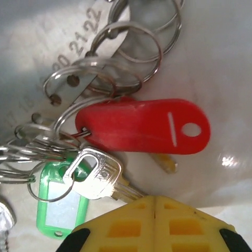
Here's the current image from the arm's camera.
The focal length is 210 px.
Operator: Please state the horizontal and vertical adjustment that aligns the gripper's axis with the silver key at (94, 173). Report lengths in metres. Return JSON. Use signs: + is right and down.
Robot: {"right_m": -0.026, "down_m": -0.017}
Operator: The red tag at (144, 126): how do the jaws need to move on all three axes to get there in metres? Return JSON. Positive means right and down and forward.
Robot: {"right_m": -0.004, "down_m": -0.042, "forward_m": -0.004}
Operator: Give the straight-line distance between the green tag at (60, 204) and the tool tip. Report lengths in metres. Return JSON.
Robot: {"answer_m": 0.045}
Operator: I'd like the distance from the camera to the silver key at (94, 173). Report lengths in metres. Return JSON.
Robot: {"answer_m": 0.087}
